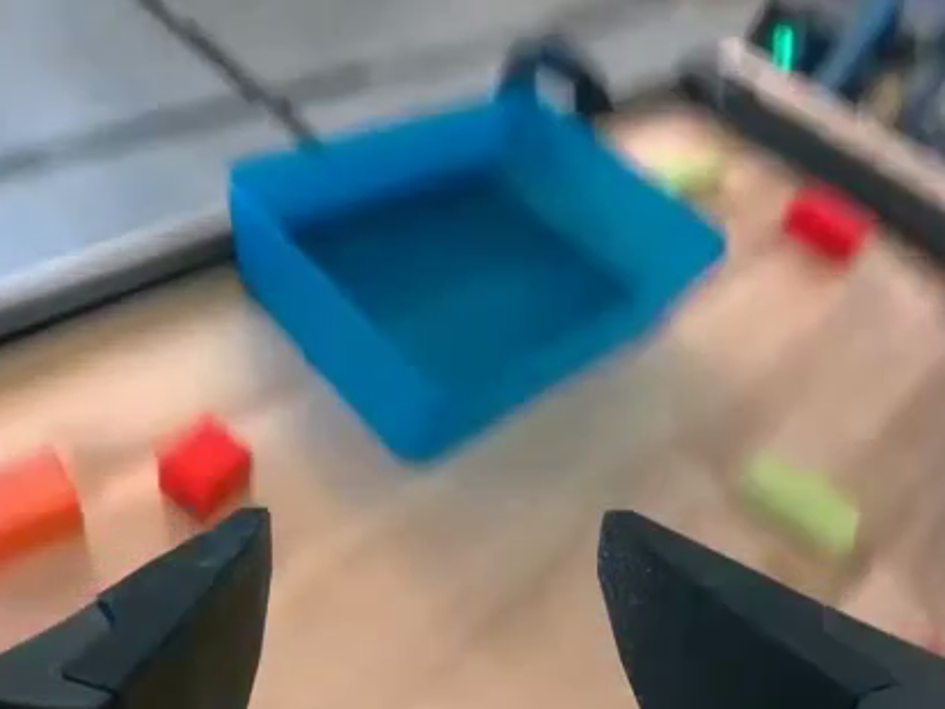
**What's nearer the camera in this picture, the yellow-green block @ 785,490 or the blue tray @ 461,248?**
the yellow-green block

